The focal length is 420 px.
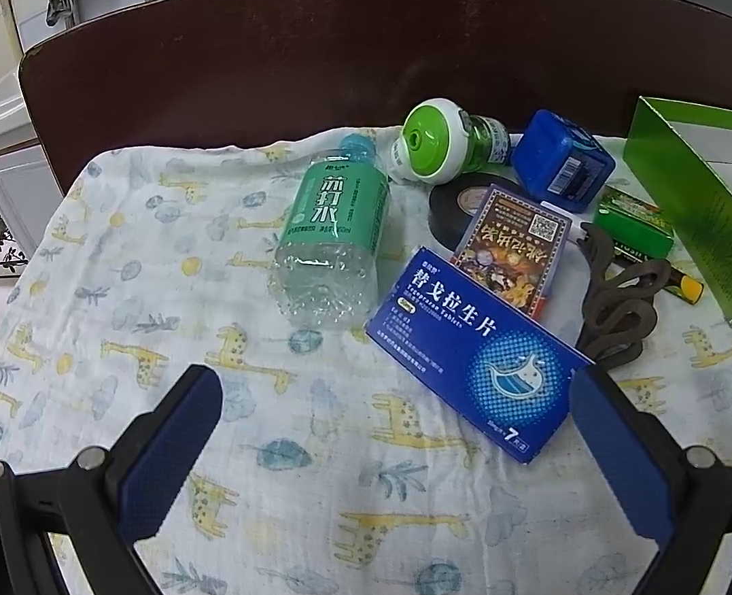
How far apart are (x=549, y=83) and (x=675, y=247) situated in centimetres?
17.0

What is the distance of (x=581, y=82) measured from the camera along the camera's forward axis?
0.285 m

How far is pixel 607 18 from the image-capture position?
237 mm

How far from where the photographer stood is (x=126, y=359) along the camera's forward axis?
9.08 inches

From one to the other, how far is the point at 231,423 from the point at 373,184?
158 millimetres

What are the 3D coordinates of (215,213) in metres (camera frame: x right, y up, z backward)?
(-0.122, 0.064, -0.314)

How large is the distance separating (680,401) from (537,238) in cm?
13.2

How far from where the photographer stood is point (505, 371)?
6.97 inches

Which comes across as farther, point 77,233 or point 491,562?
point 77,233

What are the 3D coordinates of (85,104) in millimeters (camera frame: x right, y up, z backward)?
(-270, 170, -296)

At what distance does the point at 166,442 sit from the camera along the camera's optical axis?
83 millimetres

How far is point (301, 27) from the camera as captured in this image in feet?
0.862

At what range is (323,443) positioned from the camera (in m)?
0.194

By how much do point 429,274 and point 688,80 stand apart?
334mm

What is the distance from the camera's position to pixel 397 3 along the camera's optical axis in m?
0.248

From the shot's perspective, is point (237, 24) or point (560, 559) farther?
point (237, 24)

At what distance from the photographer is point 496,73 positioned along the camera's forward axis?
0.287 metres

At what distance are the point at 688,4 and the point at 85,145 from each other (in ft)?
1.911

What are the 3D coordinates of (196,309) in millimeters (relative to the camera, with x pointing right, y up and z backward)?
(-109, -10, -253)

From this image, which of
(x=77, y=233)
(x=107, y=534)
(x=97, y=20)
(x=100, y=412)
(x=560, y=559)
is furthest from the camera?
(x=77, y=233)

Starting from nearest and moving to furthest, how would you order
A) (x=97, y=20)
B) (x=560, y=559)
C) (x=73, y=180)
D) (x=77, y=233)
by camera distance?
(x=560, y=559) → (x=97, y=20) → (x=77, y=233) → (x=73, y=180)

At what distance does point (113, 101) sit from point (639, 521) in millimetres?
431

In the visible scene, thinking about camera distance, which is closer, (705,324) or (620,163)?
(705,324)
